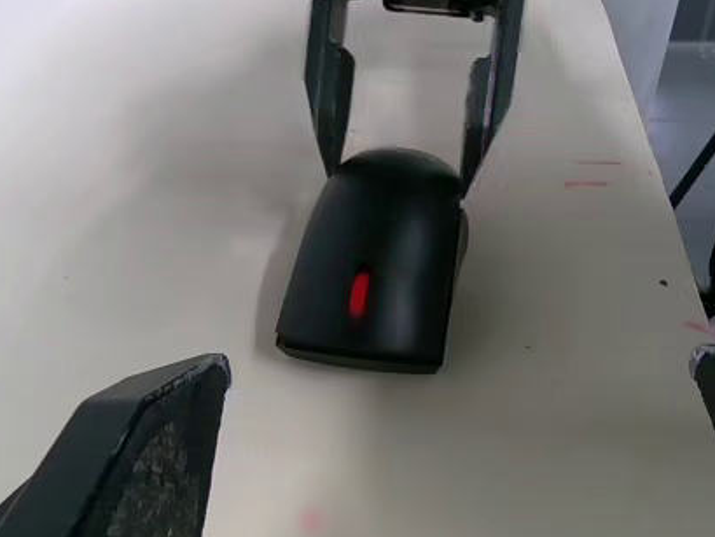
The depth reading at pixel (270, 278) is 28 centimeters.
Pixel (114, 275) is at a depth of 29 centimeters.
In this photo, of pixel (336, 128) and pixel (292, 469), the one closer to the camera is pixel (292, 469).
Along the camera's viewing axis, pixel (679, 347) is 23 centimeters out.
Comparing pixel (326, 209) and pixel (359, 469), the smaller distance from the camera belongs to pixel (359, 469).
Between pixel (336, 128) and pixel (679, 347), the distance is 15 centimeters.
